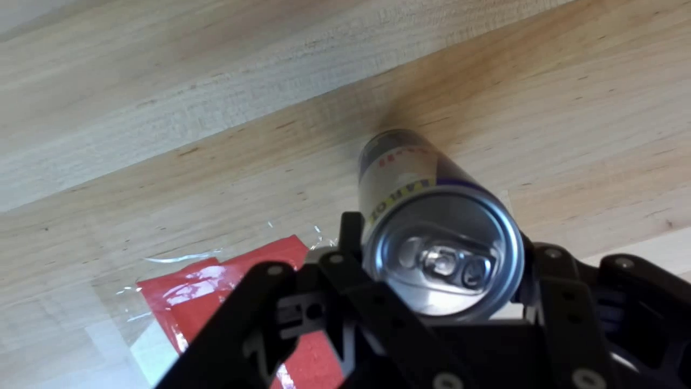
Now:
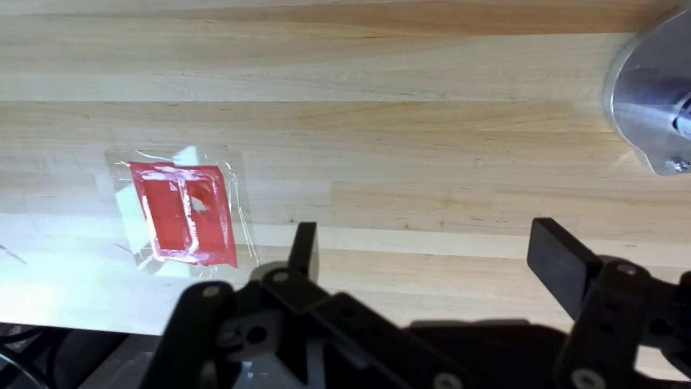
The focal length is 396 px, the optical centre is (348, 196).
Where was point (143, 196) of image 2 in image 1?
[178, 335]
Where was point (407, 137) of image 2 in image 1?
[641, 51]
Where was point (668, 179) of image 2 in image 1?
out of view
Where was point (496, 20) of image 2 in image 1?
out of view
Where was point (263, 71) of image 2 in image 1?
[338, 25]
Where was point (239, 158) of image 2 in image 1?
[332, 205]
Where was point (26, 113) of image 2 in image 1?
out of view
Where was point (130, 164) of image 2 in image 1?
[141, 286]
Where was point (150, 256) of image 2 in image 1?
out of view
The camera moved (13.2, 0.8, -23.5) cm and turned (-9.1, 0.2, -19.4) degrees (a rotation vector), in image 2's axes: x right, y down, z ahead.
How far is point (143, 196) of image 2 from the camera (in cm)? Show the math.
Match in image 1: (178, 335)
Lens distortion: small
With the camera's turn undone = (178, 335) rotated by (9.1, -0.2, 19.4) degrees = (156, 207)
Disparity in x = 156 − 143 = 13 px
Pixels from centre = 156 − 348 = -192 px
Depth = (focal length × move right − pixels from centre × move ahead) ÷ disparity = (396 × 13.2 − (-192) × (-23.5)) ÷ 13 = (5227.2 − 4512) ÷ 13 = 715.2 ÷ 13 = 55.0 cm
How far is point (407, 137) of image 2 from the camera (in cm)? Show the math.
Match in image 1: (641, 51)
Lens distortion: small
With the camera's turn undone = (641, 51) rotated by (9.1, -0.2, 19.4) degrees = (698, 91)
Disparity in x = 698 − 407 = 291 px
Pixels from centre = 698 − 348 = 350 px
Depth = (focal length × move right − pixels from centre × move ahead) ÷ disparity = (396 × 13.2 − 350 × (-23.5)) ÷ 291 = (5227.2 − (-8225)) ÷ 291 = 13452.2 ÷ 291 = 46.2 cm
